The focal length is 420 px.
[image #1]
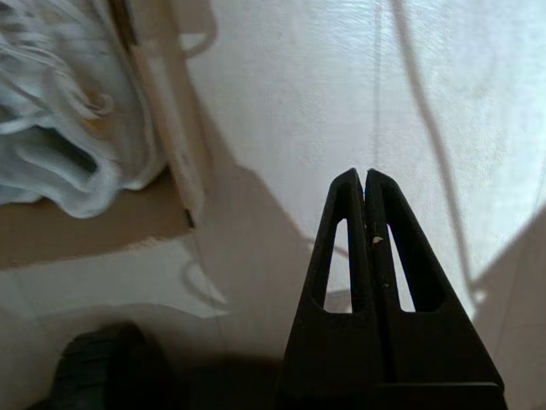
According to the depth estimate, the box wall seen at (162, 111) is 11.3 in from the camera.
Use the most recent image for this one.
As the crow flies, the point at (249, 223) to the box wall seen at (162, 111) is 8.4 in.
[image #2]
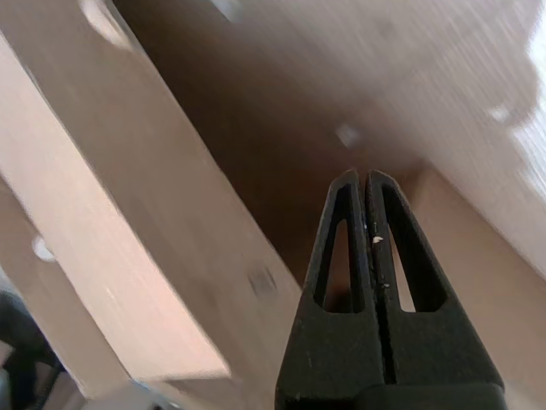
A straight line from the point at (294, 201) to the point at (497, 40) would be 6.9 in long.
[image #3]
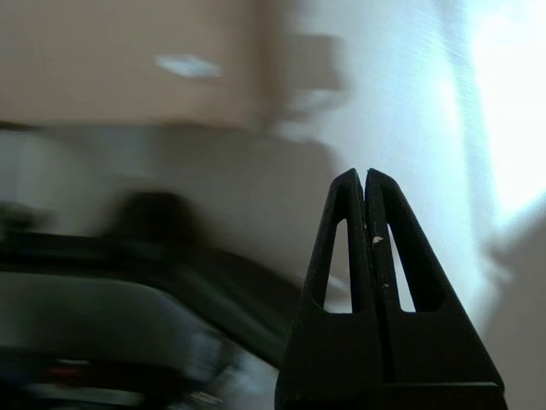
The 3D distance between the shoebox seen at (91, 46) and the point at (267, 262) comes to 14.4 in.
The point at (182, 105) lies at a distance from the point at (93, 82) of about 3.8 in.
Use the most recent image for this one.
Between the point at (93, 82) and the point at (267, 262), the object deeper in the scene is the point at (267, 262).
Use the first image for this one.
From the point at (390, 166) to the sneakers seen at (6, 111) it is 13.1 in.
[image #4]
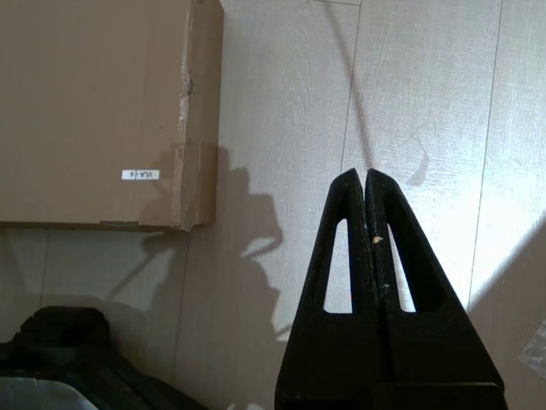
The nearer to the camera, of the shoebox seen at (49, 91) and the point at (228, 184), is the shoebox seen at (49, 91).
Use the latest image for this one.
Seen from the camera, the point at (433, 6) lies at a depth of 22.0 in.
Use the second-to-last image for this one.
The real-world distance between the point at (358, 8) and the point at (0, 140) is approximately 23.0 in.
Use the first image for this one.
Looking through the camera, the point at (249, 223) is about 18.8 in away.
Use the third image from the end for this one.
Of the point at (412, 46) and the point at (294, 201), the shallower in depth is the point at (412, 46).
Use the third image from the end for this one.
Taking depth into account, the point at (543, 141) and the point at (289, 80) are 5.0 in apart.
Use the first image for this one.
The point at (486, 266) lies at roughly 20.8 in from the camera.
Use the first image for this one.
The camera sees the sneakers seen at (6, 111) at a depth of 11.3 in.
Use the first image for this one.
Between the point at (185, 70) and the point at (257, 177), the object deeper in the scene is the point at (257, 177).
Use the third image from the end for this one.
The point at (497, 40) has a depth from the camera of 6.1 in.
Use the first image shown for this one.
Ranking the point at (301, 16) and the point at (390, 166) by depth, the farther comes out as the point at (390, 166).
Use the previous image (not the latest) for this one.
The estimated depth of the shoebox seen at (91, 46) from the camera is 17.0 in.
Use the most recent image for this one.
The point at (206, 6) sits 20.4 in from the camera.
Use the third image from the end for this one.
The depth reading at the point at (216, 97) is 10.1 in.
